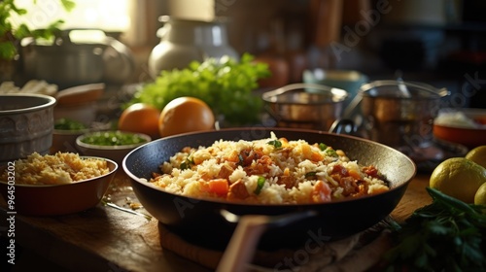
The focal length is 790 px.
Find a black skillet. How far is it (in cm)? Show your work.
Pixel: (283, 232)
Edge pixels: (134, 191), (402, 191)
Span in the image = 402 − 134 = 268 px
Physical span ≈ 27.8 cm
Depth = focal length × physical span ÷ span in the image = 790 × 27.8 ÷ 268 = 81.9 cm
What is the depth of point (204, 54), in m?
1.360
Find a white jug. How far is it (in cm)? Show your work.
Pixel: (189, 44)
Edge pixels: (149, 56), (226, 33)
Span in the image = √((226 − 149)² + (56 − 33)²) = 80 px
Physical span ≈ 14.0 cm
Depth = focal length × physical span ÷ span in the image = 790 × 14.0 ÷ 80 = 138.2 cm
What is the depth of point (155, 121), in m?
1.145
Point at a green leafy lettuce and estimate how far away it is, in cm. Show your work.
Pixel: (212, 87)
Edge pixels: (136, 92), (257, 87)
Span in the image = √((257 − 136)² + (92 − 87)²) = 121 px
Physical span ≈ 18.6 cm
Depth = focal length × physical span ÷ span in the image = 790 × 18.6 ÷ 121 = 121.4 cm
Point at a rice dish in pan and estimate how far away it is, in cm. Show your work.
Pixel: (267, 172)
Edge pixels: (153, 174), (386, 182)
Span in the image = √((386 − 153)² + (182 − 174)²) = 233 px
Physical span ≈ 26.3 cm
Depth = focal length × physical span ÷ span in the image = 790 × 26.3 ÷ 233 = 89.2 cm
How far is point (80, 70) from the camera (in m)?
1.270
